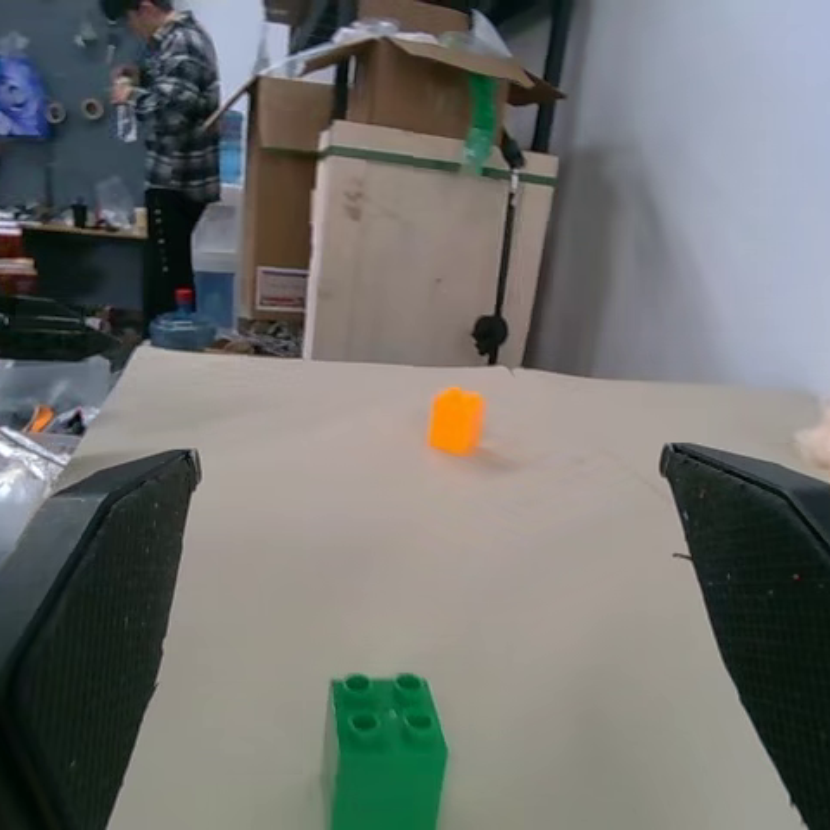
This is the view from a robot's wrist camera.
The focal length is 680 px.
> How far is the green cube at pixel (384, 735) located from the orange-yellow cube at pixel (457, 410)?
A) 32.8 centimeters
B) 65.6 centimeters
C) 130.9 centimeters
A) 32.8 centimeters
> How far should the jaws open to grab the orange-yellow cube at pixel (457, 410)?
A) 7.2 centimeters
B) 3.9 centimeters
B) 3.9 centimeters
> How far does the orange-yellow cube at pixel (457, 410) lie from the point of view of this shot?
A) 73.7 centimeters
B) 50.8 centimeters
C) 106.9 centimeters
B) 50.8 centimeters
